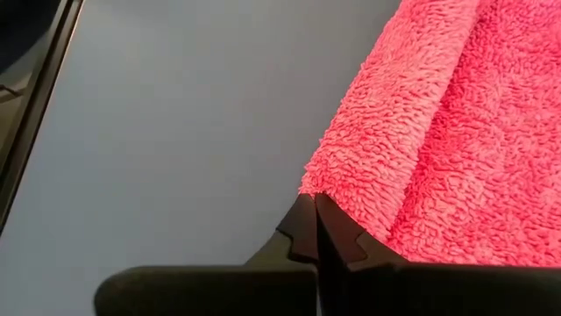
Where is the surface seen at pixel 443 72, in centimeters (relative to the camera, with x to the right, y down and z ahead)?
(6.6, -3.6, 11.6)

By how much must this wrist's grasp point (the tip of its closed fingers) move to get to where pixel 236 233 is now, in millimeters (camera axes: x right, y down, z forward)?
(-30, 12, 8)

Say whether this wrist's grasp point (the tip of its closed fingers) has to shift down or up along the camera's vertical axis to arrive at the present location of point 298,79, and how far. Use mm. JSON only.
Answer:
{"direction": "up", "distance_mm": 58}

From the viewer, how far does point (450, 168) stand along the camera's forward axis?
0.12 meters

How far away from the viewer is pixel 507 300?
0.03 metres

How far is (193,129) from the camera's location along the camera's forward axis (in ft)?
0.47

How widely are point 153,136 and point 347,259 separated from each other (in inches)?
4.86

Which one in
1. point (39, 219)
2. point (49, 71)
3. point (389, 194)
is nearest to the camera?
point (389, 194)

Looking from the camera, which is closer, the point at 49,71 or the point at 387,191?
the point at 387,191

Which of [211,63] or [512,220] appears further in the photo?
[211,63]

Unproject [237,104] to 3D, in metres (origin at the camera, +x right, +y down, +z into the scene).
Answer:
(-0.023, -0.028, 0.144)

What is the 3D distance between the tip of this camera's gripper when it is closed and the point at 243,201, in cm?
3.0

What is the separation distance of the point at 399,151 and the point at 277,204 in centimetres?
5.3

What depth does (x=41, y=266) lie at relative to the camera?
0.13 m

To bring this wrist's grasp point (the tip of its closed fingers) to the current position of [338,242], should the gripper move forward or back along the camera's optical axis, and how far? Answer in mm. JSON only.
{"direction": "back", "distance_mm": 41}

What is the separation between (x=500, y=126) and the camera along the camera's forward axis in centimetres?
11.8

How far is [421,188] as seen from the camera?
4.61 inches

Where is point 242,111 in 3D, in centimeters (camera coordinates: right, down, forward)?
(-2.0, -2.4, 14.1)

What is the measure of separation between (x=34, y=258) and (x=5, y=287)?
0.053 ft

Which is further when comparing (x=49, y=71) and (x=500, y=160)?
(x=49, y=71)

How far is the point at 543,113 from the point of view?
11.7cm

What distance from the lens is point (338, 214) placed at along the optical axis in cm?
8.5

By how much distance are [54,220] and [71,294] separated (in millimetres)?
40

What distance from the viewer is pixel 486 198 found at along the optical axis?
4.36 inches

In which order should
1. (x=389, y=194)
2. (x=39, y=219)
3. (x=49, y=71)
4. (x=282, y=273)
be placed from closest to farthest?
(x=282, y=273) → (x=389, y=194) → (x=39, y=219) → (x=49, y=71)

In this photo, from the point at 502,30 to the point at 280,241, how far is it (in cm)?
14.7

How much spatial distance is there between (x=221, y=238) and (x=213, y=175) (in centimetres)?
2.9
